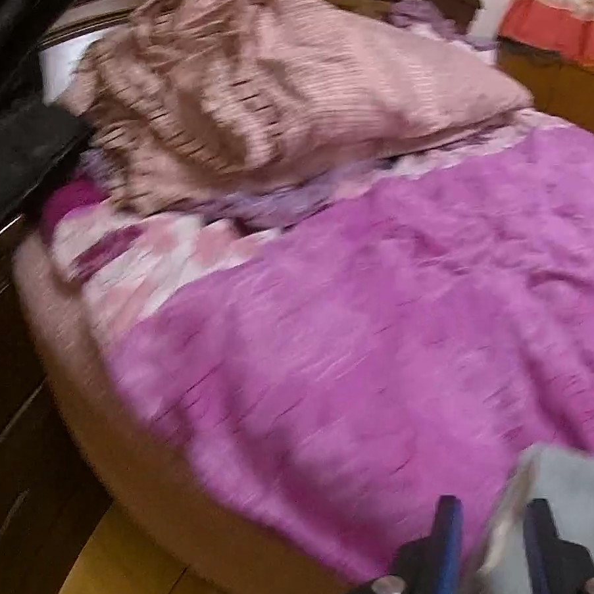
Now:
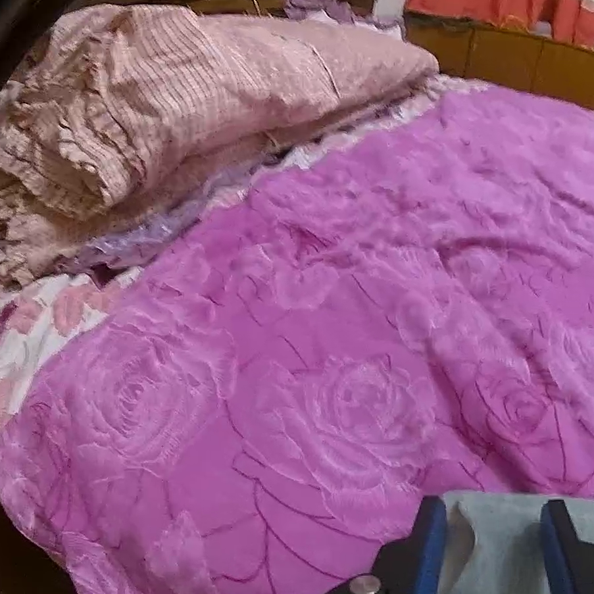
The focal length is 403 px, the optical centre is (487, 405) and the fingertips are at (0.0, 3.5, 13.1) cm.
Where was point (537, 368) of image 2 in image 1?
out of view
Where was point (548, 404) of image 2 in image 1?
out of view
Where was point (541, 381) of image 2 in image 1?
out of view
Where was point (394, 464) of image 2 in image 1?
[493, 422]
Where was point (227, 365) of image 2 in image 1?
[369, 326]
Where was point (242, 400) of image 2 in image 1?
[382, 355]
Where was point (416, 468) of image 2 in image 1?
[509, 427]
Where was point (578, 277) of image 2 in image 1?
out of view
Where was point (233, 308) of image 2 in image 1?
[369, 285]
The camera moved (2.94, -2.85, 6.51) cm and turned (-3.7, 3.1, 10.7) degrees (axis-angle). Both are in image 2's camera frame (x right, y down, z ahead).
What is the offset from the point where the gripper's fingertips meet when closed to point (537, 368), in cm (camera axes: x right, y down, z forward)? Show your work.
Same point in image 1: out of view, so can't triangulate
Estimated depth ≈ 20.0 cm
Right of the camera = (x - centre x) × depth / focal length = (537 - 487) × 20.0 / 403 = 2.5 cm
Down from the camera = (y - centre y) × depth / focal length = (368 - 405) × 20.0 / 403 = -1.8 cm
From the fingertips = (right, down, depth) - fingertips = (2.5, -1.8, 20.0) - (0.0, 3.5, 13.1) = (2.5, -5.3, 6.9) cm
Between the fingers? no
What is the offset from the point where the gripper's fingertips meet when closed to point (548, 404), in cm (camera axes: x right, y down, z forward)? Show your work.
Same point in image 1: out of view, so can't triangulate
Estimated depth ≈ 18.3 cm
Right of the camera = (x - centre x) × depth / focal length = (548 - 487) × 18.3 / 403 = 2.8 cm
Down from the camera = (y - centre y) × depth / focal length = (404 - 405) × 18.3 / 403 = 0.0 cm
From the fingertips = (right, down, depth) - fingertips = (2.8, 0.0, 18.3) - (0.0, 3.5, 13.1) = (2.8, -3.5, 5.2) cm
Between the fingers? no
